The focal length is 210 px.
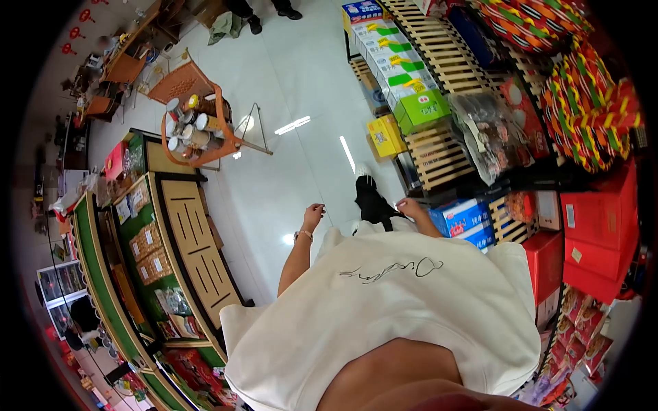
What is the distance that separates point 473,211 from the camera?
2.497 feet

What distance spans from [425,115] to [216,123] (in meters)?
1.029

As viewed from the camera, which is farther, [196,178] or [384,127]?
[196,178]

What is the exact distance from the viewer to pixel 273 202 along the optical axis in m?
1.573

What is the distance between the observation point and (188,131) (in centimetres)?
82.8

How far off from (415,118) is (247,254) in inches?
61.43

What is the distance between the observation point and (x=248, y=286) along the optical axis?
162.5 cm

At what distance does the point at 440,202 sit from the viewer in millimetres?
936

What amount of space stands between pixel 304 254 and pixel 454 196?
78.9 cm

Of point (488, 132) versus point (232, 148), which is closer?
point (488, 132)

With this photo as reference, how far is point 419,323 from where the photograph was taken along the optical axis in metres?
0.173

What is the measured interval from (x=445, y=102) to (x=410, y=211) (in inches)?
22.37

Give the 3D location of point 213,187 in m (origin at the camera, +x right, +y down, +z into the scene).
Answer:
(-1.048, -0.167, 1.607)

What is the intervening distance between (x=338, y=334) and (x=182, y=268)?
126.5 cm

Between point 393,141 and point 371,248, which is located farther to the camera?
point 393,141

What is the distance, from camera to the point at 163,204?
105.2cm

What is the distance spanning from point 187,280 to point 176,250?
0.652ft

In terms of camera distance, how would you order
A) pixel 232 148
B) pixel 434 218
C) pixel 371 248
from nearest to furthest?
pixel 371 248, pixel 434 218, pixel 232 148

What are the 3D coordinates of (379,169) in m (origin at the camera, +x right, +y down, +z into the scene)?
(0.309, -0.256, 1.409)

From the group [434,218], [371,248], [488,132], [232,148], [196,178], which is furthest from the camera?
[196,178]

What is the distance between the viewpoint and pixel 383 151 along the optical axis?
1.159 meters

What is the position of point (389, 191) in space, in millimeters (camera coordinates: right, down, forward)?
(382, -101, 1418)

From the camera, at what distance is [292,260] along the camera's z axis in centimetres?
52.9
